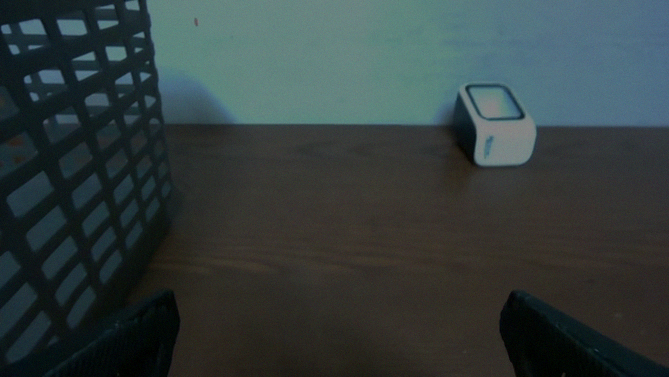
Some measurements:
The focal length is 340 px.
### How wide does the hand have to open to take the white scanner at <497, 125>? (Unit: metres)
0.119

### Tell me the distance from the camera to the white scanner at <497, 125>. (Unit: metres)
0.448

